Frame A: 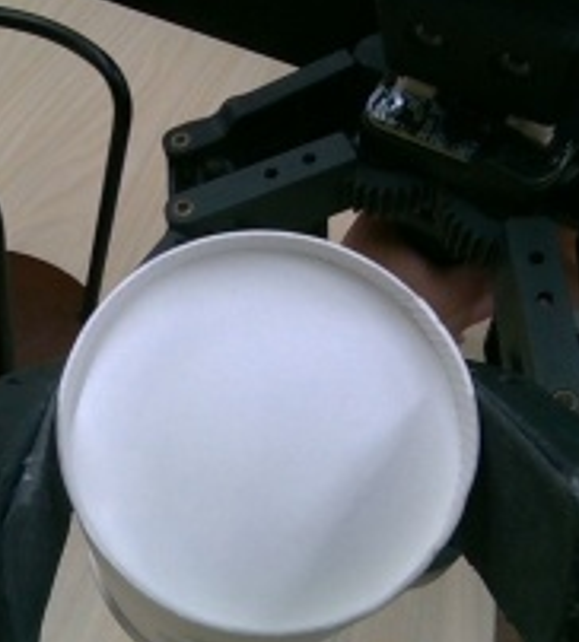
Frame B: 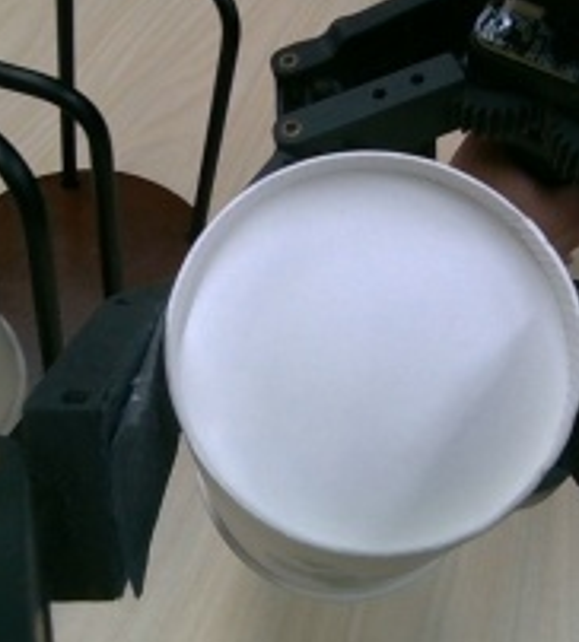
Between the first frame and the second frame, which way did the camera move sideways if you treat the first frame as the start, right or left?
left
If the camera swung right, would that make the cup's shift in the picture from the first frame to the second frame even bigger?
no
